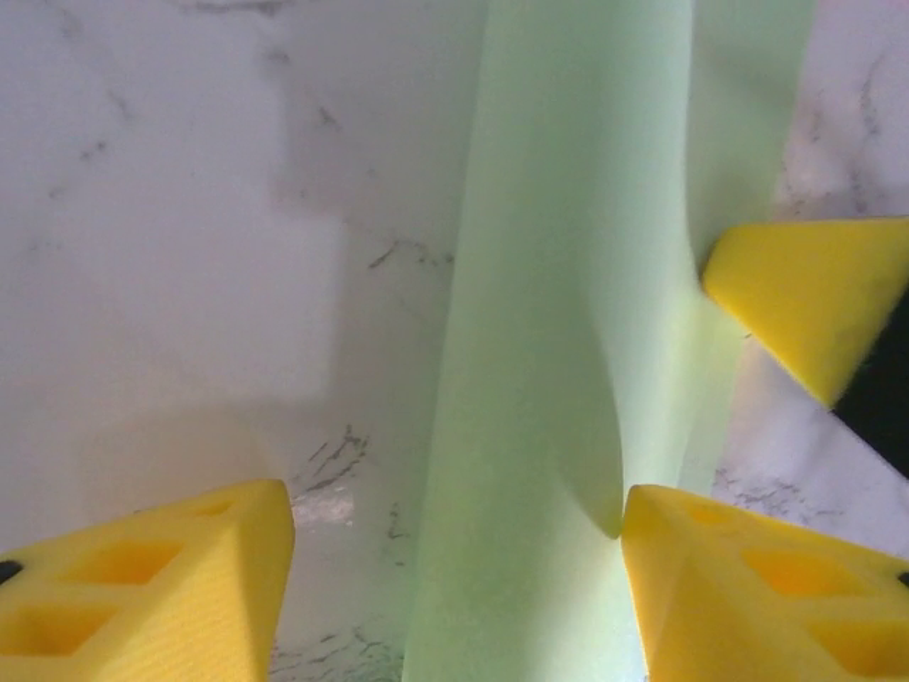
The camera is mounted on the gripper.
The thin pale green paper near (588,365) lies roughly 39 millimeters from the fingertips.
